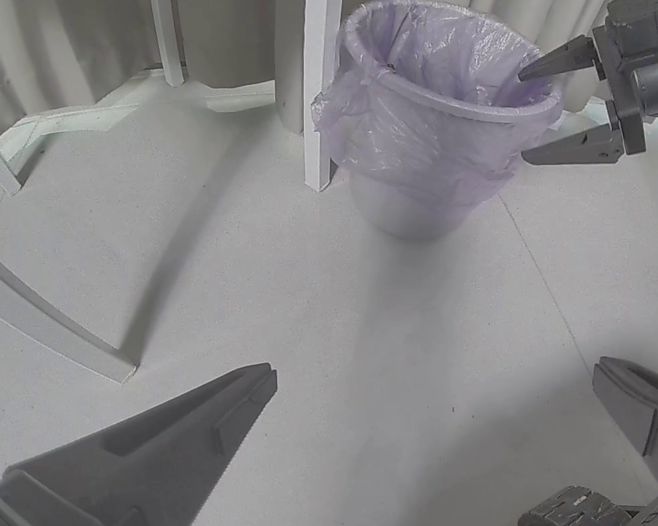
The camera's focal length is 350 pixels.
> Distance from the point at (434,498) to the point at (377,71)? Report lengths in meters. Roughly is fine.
0.40 metres
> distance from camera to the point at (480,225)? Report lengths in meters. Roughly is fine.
0.47 metres
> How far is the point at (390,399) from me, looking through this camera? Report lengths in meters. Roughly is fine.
0.36 metres
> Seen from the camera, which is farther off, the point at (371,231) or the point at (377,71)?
the point at (371,231)
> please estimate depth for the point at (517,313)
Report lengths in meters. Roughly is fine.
0.40 metres
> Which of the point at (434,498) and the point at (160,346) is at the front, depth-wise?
the point at (434,498)
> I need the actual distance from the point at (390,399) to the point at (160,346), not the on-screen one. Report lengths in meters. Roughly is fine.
0.25 metres
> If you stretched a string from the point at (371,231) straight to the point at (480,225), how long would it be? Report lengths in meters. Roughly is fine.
0.16 metres
